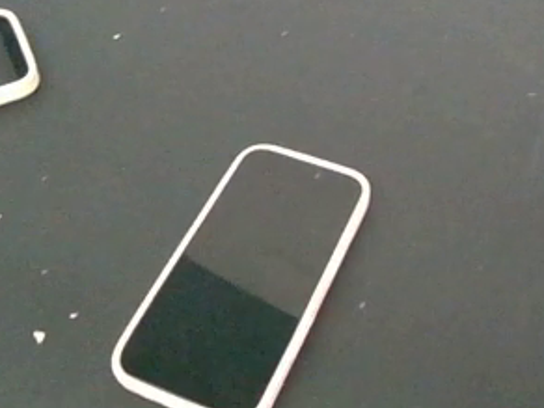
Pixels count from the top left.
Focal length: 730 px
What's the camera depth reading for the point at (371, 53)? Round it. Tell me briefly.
Roughly 0.46m from the viewpoint.
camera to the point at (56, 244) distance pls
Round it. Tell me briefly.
0.39m.
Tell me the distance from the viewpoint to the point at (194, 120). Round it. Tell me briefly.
0.43m from the camera.
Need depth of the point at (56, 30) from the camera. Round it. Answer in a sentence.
The point at (56, 30) sits about 0.49m away.
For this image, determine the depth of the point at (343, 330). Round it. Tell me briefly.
Roughly 0.34m.
